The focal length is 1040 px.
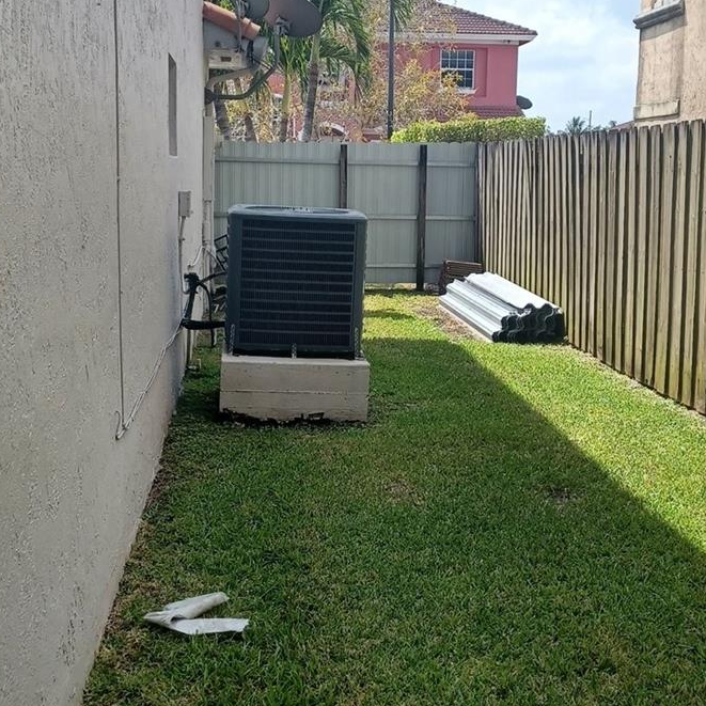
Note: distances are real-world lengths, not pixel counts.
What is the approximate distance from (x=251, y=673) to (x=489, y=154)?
452 inches

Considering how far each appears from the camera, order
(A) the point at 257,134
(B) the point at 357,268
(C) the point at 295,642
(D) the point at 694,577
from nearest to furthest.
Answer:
(C) the point at 295,642
(D) the point at 694,577
(B) the point at 357,268
(A) the point at 257,134

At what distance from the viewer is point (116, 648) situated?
140 inches

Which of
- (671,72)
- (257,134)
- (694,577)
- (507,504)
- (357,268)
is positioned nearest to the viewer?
(694,577)

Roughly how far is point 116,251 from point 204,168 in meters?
8.21

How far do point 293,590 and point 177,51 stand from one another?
453 centimetres

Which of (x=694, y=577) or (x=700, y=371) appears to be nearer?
(x=694, y=577)

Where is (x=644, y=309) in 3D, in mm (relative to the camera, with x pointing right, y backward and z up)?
(2315, -8225, 348)

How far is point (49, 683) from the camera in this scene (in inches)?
105

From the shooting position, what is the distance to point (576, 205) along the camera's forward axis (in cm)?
1010

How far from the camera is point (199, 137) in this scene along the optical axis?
9791 mm

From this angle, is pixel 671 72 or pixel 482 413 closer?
pixel 482 413

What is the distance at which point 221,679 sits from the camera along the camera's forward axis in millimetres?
3316

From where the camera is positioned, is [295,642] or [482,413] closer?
[295,642]

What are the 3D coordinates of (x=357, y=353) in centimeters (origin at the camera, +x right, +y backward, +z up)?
(3, -697, 0)

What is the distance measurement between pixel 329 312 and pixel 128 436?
273 cm

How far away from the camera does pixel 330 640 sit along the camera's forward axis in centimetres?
360

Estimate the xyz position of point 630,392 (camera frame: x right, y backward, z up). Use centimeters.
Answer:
(213, -793, -30)

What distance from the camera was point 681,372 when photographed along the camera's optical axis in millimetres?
7464

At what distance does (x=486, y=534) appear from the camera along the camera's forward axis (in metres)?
4.68

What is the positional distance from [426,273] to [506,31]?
21.4 m

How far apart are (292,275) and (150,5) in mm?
2067

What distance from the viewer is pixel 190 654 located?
3480 millimetres
